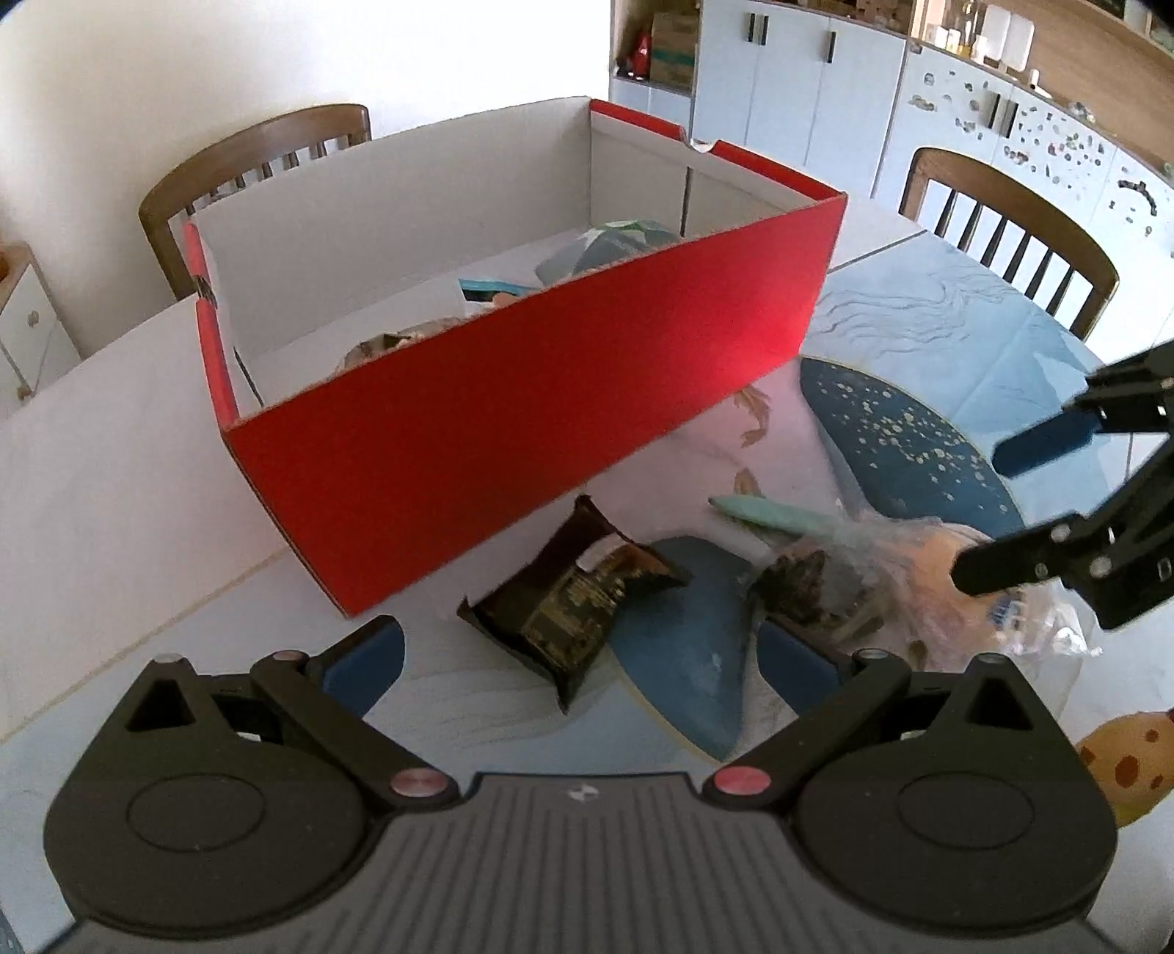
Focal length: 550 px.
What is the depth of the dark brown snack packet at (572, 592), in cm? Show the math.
Physical span ≈ 5.6 cm
Edges: (517, 653), (624, 536)
Apparent span = √((624 - 517)² + (653 - 536)²) = 159 px
Depth = focal length · physical span / apparent span = 550 · 5.6 / 159 = 19.4 cm
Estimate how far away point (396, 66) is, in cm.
78.6
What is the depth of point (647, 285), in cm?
17.5
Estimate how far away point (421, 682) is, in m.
0.188
